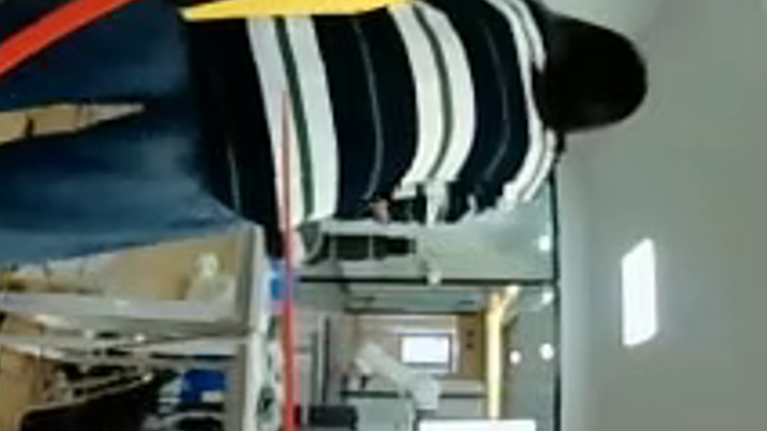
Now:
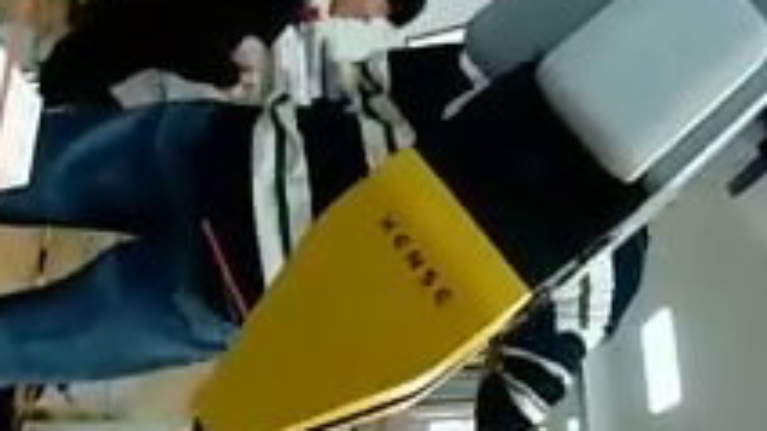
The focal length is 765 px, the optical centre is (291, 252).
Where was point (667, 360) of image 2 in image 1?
[645, 294]
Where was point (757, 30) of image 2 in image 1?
out of view
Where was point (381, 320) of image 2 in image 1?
out of view
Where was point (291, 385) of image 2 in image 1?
out of view
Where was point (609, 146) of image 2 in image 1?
out of view
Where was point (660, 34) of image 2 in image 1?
out of view
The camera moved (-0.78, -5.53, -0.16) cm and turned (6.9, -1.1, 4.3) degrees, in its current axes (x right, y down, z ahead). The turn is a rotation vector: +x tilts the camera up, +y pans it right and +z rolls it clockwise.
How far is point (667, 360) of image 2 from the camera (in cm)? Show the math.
In image 1: (645, 294)
Lens distortion: too large to triangulate
Estimated depth ≈ 408.6 cm
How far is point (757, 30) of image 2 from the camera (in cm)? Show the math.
In image 1: out of view, so can't triangulate
Estimated depth ≈ 8.5 cm
